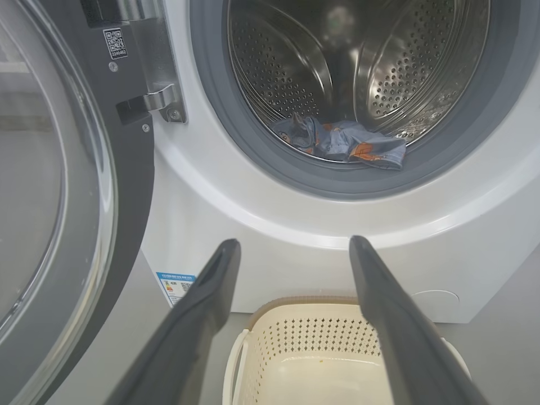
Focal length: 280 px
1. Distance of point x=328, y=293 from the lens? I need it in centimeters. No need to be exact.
I'd say 46 cm.
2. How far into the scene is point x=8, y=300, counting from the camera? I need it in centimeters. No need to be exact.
Maybe 19 cm.
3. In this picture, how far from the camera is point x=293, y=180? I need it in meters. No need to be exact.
Approximately 0.34 m.
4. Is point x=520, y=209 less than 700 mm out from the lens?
Yes
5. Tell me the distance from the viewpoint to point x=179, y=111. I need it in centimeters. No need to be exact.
Around 29 cm.
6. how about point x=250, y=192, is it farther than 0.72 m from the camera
No
